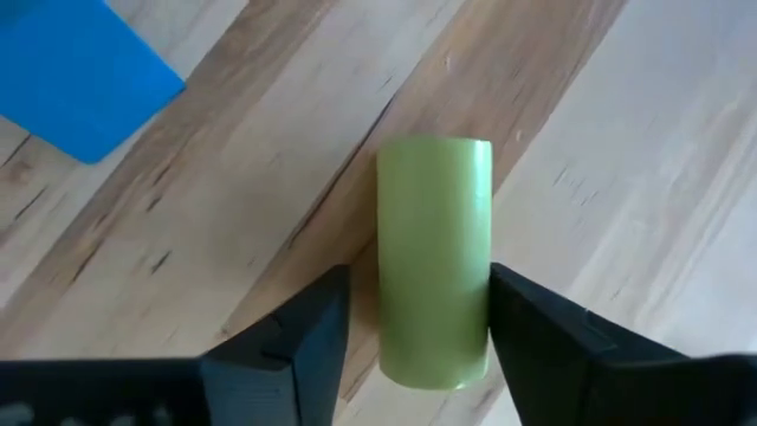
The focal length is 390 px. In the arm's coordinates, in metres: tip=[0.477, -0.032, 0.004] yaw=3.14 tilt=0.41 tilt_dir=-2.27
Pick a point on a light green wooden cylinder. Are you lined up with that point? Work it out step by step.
Light green wooden cylinder: at (432, 260)
Going straight down, the gripper lands at: (422, 278)
Gap right in the image ≈ -0.004 m
Gap up in the image ≈ 0.008 m
Image right, in the arm's axes = (cos(yaw), sin(yaw)) = (cos(3.14), sin(3.14)) = (-1.000, 0.002)
Image up, in the arm's axes = (-sin(yaw), cos(yaw)) = (-0.002, -1.000)
Move = gap right · image right + gap up · image up = -0.004 · (-1.000, 0.002) + 0.008 · (-0.002, -1.000) = (0.004, -0.008) m
Goal = tip + move = (0.477, -0.032) + (0.004, -0.008) = (0.481, -0.040) m
Length of the move = √(0.004² + (-0.008)²) = 0.009 m
Lined up (within 0.02 m)? 0.009 < 0.02, so yes
